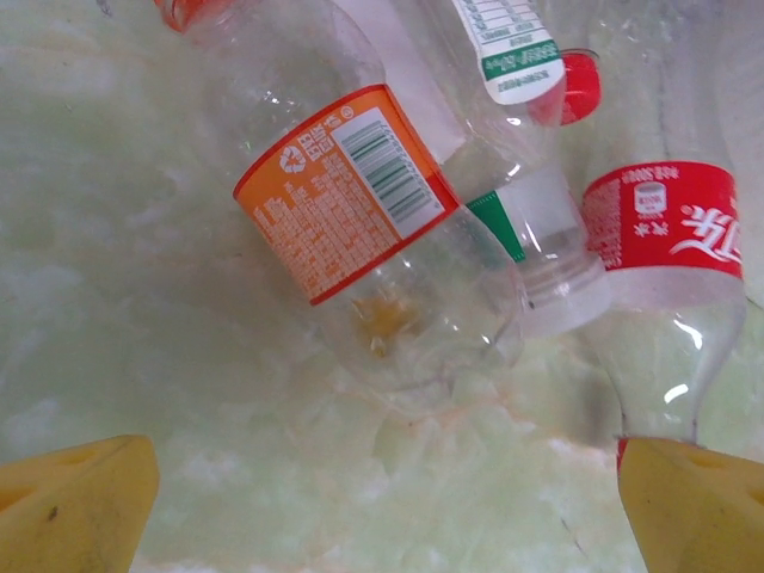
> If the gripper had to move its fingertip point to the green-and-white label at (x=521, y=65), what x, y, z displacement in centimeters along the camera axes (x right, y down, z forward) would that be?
4.6, -10.5, 6.3
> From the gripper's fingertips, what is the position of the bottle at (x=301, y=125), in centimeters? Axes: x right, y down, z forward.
-2.1, -7.0, 2.3
